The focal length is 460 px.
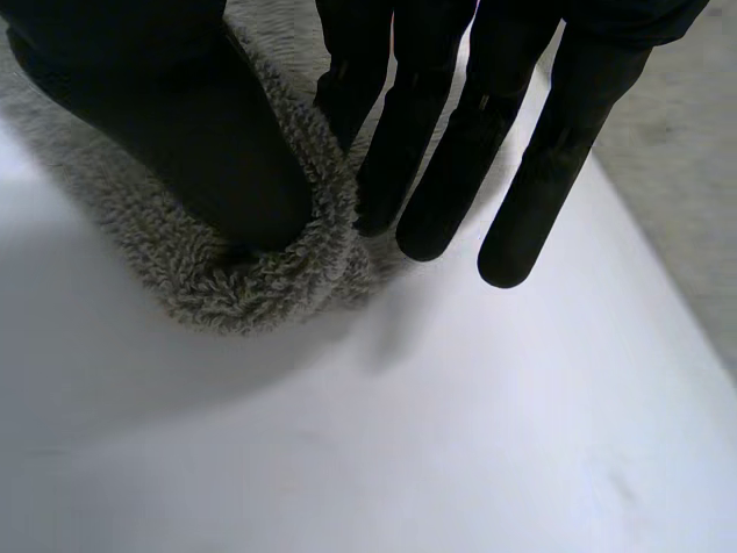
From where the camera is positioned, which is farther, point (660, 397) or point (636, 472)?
point (660, 397)

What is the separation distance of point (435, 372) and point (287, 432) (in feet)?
0.239

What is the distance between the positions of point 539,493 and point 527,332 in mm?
82

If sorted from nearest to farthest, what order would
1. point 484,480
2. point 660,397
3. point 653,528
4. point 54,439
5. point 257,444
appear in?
point 54,439
point 257,444
point 484,480
point 653,528
point 660,397

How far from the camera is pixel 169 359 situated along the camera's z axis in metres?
0.121

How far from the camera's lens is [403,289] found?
7.66 inches

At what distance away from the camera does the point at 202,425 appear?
0.119 metres

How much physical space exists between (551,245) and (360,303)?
0.674 feet

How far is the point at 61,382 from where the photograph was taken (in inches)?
4.08

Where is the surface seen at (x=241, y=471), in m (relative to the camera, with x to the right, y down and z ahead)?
(-0.034, 0.051, 0.121)

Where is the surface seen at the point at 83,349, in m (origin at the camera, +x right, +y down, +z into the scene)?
(-0.069, 0.018, 0.109)

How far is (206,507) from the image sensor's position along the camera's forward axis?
4.40 inches

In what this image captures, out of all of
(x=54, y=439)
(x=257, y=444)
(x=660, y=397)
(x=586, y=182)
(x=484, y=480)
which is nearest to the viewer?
(x=54, y=439)

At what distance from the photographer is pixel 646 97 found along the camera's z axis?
525 millimetres

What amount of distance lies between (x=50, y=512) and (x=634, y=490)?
267mm

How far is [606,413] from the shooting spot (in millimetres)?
265

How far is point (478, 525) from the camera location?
0.165 m

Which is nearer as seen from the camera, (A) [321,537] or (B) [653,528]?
(A) [321,537]

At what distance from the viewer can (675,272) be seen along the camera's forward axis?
54.1cm

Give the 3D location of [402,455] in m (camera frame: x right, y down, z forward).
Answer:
(0.012, 0.061, 0.157)

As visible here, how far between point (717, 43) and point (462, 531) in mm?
569

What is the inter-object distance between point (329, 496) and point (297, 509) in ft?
0.038

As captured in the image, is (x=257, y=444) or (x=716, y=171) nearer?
(x=257, y=444)
